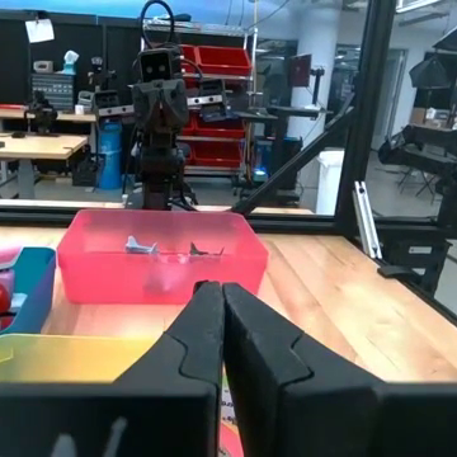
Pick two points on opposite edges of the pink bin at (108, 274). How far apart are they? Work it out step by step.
Actual size ~ 24.1 cm
Edge pixels: (57, 255), (265, 259)
Apparent size = sqrt((265 - 57)**2 + (259 - 255)**2) = 208 px
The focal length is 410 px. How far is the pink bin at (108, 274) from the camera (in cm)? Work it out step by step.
Depth = focal length * actual size / apparent size = 410 * 24.1 / 208 = 47.5 cm
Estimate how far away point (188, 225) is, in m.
0.649
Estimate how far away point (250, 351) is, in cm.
7.3
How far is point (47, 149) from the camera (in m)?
2.042
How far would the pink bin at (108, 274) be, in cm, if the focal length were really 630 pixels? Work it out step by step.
Depth = focal length * actual size / apparent size = 630 * 24.1 / 208 = 73.0 cm
